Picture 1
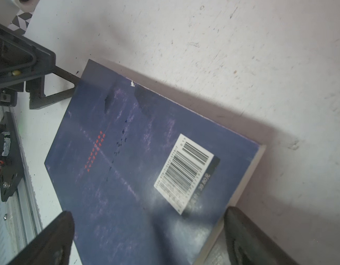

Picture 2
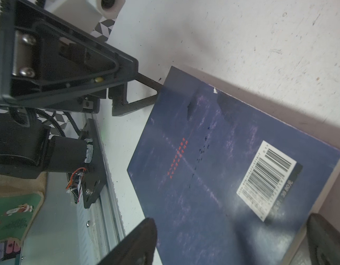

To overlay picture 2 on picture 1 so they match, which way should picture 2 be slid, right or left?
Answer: left
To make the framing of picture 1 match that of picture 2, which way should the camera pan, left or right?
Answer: left
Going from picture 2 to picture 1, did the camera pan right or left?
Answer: right
